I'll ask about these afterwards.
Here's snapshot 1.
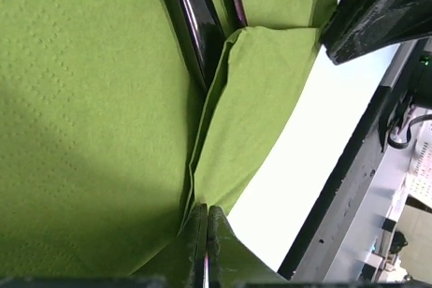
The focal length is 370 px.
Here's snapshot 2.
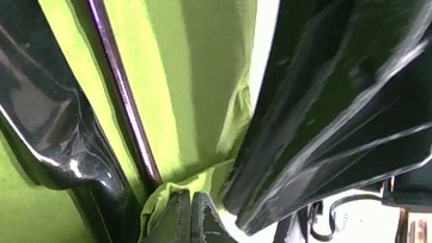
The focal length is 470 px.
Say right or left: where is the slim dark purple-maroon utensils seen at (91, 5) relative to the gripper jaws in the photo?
Left.
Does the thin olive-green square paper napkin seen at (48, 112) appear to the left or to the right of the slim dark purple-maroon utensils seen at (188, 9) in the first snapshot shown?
Left.
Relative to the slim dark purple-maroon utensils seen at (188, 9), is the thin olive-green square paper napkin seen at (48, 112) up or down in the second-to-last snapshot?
Down.
